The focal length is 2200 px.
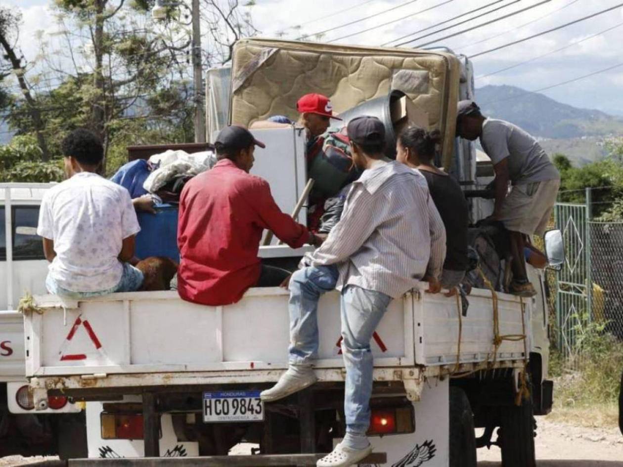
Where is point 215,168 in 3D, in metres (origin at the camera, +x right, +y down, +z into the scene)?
(-0.51, -0.35, 11.63)

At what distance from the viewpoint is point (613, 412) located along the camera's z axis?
2204 cm

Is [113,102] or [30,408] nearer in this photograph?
[30,408]

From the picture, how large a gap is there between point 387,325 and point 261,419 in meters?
0.83

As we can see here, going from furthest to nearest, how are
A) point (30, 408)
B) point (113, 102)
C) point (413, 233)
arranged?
point (113, 102)
point (30, 408)
point (413, 233)

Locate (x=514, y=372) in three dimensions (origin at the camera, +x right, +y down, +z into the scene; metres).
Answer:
(1.35, 0.92, 14.60)

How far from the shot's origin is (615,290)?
1110 inches

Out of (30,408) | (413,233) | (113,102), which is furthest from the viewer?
(113,102)

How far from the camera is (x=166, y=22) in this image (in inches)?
1770

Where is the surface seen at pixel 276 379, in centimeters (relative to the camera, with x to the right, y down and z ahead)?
(-17, 72, 1079)

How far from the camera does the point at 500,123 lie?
15214 millimetres

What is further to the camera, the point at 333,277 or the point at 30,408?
the point at 30,408

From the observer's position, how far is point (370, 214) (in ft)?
35.0

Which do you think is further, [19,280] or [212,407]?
[19,280]

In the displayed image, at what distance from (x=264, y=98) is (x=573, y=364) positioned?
9.68m

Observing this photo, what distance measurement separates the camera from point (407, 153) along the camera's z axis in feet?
39.8

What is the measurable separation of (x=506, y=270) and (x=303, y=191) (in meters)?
2.35

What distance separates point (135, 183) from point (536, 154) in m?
3.22

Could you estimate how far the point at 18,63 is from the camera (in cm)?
5622

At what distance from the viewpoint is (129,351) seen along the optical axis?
11.1 m

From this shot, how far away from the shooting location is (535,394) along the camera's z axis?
17535 mm

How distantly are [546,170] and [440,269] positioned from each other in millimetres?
4452

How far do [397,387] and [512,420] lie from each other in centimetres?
571
